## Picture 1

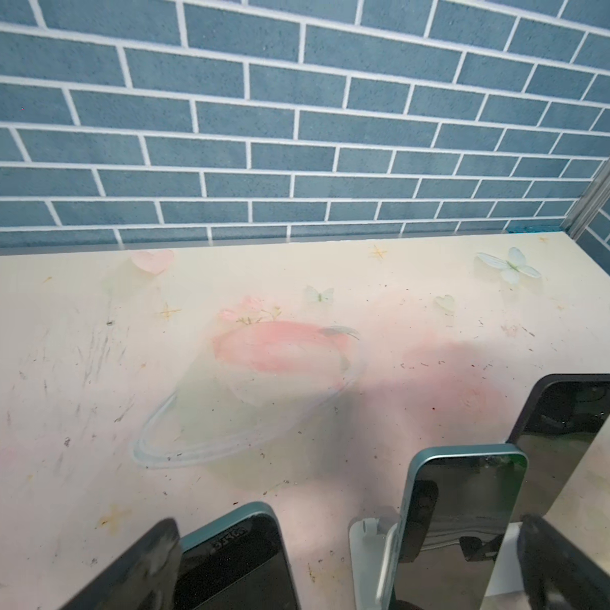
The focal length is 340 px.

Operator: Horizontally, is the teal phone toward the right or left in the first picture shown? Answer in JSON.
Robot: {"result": "right"}
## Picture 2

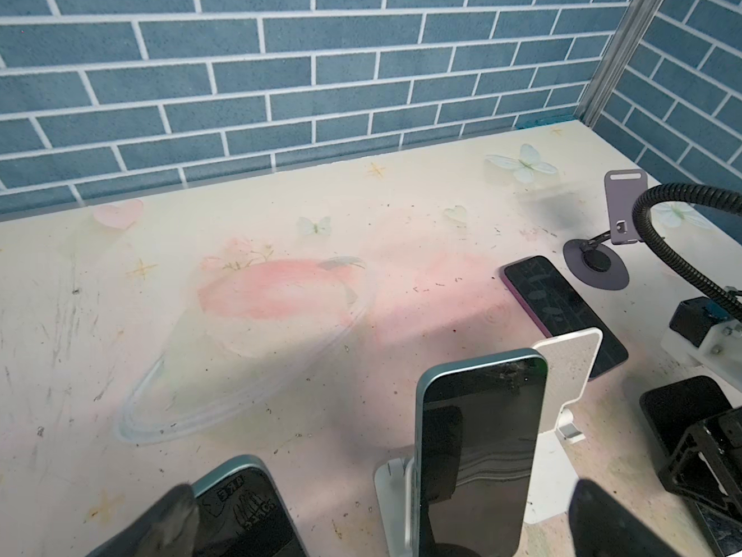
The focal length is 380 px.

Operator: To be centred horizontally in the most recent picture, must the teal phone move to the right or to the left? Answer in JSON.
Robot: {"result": "right"}
